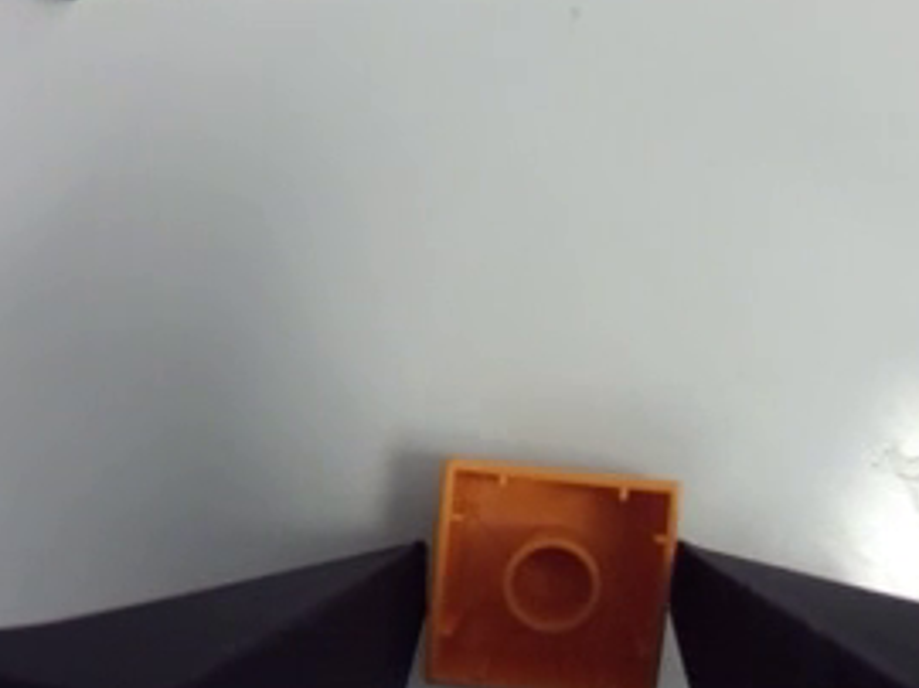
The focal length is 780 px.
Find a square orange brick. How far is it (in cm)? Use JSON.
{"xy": [556, 536], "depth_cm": 12.9}
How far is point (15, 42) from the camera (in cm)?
13.5
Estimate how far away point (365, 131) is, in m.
0.131
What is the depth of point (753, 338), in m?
0.126
